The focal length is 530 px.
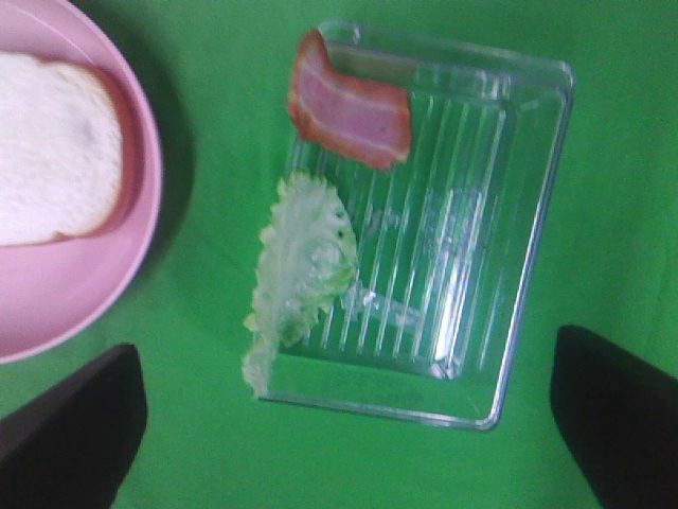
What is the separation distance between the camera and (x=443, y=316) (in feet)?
1.056

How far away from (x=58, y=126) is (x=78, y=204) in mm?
40

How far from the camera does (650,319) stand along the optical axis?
0.332m

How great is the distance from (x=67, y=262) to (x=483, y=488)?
0.287m

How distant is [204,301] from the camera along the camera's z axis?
314 millimetres

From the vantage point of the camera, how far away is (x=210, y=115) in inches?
11.88

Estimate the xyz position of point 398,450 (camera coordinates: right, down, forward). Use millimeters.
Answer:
(38, 134, 333)

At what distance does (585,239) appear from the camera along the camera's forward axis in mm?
324

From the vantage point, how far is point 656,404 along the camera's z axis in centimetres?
8.6

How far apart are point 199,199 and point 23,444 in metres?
0.236

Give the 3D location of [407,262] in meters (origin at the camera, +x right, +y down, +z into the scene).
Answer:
(0.041, 0.016, 0.317)

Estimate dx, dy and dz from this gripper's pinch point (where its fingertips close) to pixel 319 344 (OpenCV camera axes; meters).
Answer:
(-0.012, 0.034, 0.199)

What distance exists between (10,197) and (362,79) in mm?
198

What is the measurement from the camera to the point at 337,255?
309mm

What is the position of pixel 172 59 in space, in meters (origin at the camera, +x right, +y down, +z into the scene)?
(-0.093, -0.098, 0.297)

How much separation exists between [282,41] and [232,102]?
4.4 centimetres

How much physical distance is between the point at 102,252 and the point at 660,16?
1.143 ft

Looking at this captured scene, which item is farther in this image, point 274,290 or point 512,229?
point 512,229

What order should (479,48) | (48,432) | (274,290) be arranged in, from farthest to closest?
(479,48) > (274,290) > (48,432)

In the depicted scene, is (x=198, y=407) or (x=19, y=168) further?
(x=198, y=407)

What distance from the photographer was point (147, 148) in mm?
284

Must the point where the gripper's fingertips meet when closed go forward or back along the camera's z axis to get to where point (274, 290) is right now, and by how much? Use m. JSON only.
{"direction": "forward", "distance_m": 0.112}

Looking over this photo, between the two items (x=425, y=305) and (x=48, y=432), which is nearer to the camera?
(x=48, y=432)

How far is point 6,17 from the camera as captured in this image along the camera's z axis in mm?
279

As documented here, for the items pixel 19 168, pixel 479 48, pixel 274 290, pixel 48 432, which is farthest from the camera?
pixel 479 48

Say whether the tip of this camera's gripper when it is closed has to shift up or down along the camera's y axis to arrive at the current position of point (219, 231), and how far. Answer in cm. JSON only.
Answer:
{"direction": "up", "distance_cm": 3.4}

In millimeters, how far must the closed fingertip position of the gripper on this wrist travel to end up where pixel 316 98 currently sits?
177
